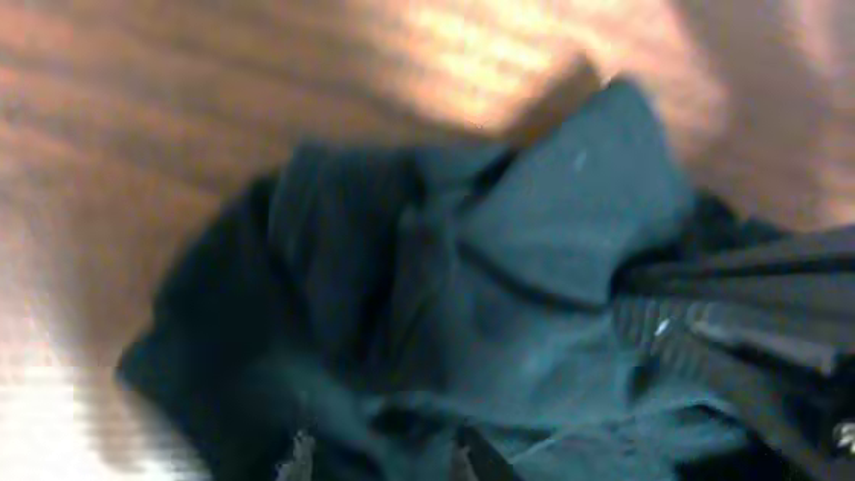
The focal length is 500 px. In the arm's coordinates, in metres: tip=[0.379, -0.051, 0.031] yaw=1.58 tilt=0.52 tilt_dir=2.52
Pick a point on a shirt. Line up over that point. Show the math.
Shirt: pixel (490, 275)
Where the gripper would land: (322, 399)
Error right in the picture ≈ 0.048 m
Error up in the picture ≈ 0.033 m
Picture right, in the arm's axes = (cos(yaw), sin(yaw)) = (cos(1.58), sin(1.58)) = (-0.009, 1.000)
Picture up, in the arm's axes = (-sin(yaw), cos(yaw)) = (-1.000, -0.009)
Move = error right × picture right + error up × picture up = 0.048 × (-0.009, 1.000) + 0.033 × (-1.000, -0.009) = (-0.033, 0.048) m
Goal = tip + move = (0.379, -0.051) + (-0.033, 0.048) = (0.346, -0.003) m
Distance to move = √((-0.033)² + 0.048²) = 0.058 m
Already lined up (within 0.02 m)? 0.058 ≥ 0.02, so no
